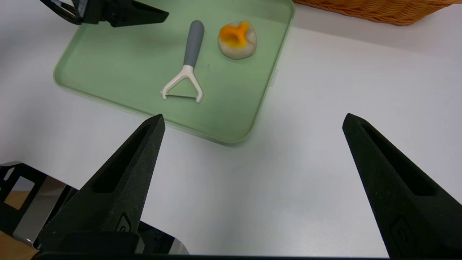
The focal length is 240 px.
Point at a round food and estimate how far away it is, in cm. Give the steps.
Pixel: (236, 36)
Edge pixels: (218, 44), (256, 37)
Apparent size = sqrt((256 - 218)**2 + (44 - 37)**2) = 39 px
True size ~ 5.8 cm
Distance from the camera = focal length * true size / apparent size = 240 * 5.8 / 39 = 35.7 cm
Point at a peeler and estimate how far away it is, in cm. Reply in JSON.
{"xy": [196, 28], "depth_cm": 38.6}
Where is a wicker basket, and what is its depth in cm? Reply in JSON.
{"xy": [397, 12], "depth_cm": 32.8}
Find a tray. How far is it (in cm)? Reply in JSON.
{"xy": [121, 61], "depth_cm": 41.6}
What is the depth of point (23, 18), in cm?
48.8
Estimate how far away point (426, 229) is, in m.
0.061
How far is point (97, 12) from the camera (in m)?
0.242
